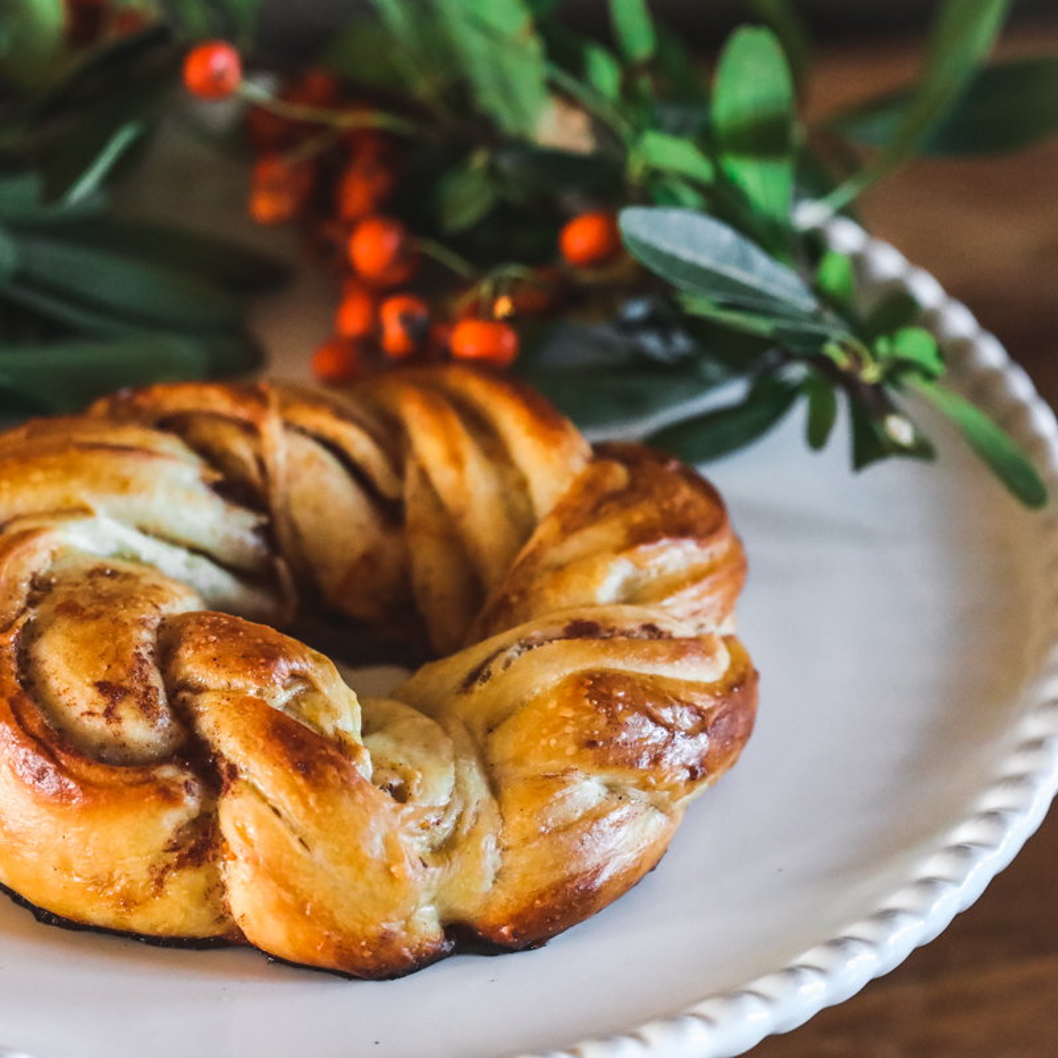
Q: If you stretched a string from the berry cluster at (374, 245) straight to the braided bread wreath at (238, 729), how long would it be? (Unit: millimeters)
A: Around 116 mm, point to point.
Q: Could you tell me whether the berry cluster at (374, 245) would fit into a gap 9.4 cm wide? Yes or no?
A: Yes.
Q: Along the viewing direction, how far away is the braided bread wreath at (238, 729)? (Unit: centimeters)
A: It's about 26.3 cm away.
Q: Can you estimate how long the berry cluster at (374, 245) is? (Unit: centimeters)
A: Around 7.2 cm, longest side.
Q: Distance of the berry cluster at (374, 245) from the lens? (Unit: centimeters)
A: Roughly 35.3 cm from the viewpoint.
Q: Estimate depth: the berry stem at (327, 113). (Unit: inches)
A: The camera is 14.7 in from the berry stem at (327, 113).
